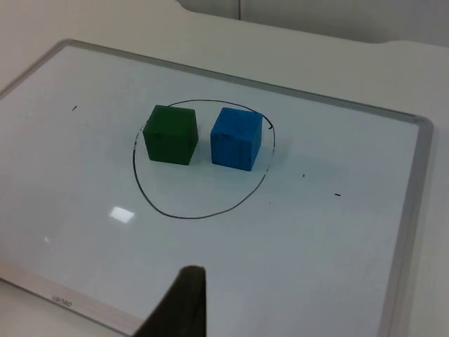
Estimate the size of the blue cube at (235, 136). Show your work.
Actual span ~ 6.9 cm
Edges: (230, 167), (241, 110)
Span in pixels = sqrt((241 - 230)**2 + (167 - 110)**2) = 58 px
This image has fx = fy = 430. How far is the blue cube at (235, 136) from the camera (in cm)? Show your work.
Depth = focal length * actual span / span in pixels = 430 * 6.9 / 58 = 51.2 cm
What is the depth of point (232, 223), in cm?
46.2
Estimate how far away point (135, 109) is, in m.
0.600
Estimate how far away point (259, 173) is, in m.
0.509
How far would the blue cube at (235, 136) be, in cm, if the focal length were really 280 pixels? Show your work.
Depth = focal length * actual span / span in pixels = 280 * 6.9 / 58 = 33.3 cm
